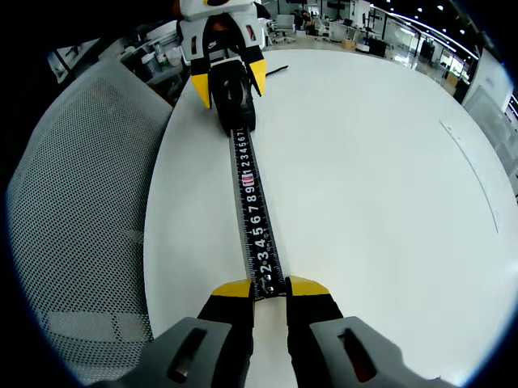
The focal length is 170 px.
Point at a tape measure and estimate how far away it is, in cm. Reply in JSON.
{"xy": [265, 271], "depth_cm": 11.7}
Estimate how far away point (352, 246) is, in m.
0.13
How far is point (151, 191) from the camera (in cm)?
18.4
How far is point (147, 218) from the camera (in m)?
0.17
